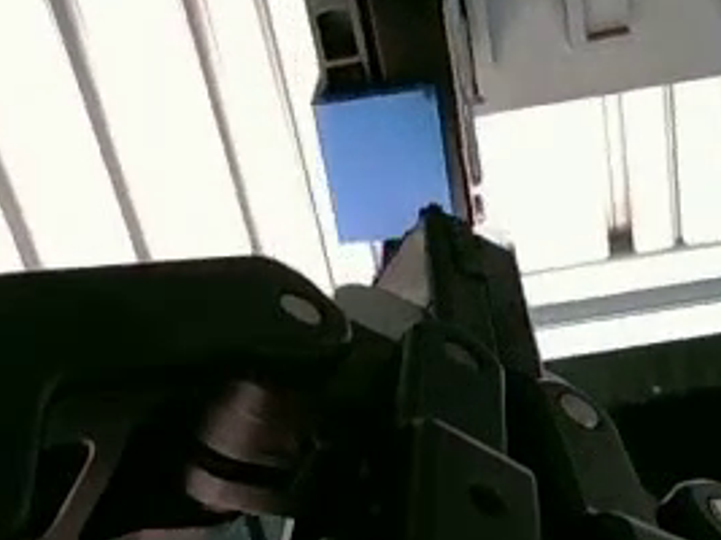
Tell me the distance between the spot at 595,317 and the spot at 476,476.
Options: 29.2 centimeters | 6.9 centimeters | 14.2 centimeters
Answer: 29.2 centimeters
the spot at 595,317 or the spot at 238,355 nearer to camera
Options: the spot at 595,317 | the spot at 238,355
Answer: the spot at 238,355
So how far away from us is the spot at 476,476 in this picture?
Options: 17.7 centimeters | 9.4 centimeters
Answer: 9.4 centimeters
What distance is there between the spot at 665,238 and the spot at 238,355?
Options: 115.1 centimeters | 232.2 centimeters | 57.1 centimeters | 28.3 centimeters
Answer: 28.3 centimeters
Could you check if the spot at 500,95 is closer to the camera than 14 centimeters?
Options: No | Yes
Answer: No
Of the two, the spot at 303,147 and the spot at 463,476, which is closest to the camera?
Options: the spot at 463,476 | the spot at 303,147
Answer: the spot at 463,476
